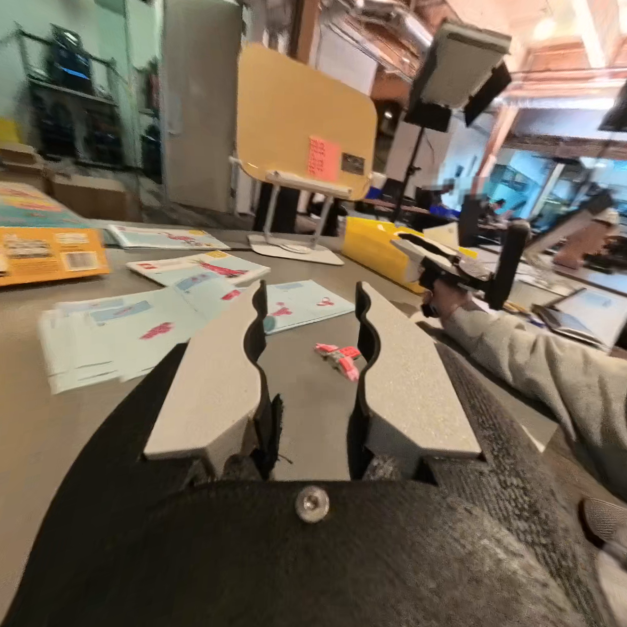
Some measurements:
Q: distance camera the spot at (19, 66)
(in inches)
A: 170.4 in
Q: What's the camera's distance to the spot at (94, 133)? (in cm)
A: 497.1 cm
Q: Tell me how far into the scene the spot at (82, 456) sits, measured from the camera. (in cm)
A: 6.2 cm
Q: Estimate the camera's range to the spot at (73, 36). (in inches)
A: 169.0 in
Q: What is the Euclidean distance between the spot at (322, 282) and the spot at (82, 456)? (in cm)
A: 50.8 cm
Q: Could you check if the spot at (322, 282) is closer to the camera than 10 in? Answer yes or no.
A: no
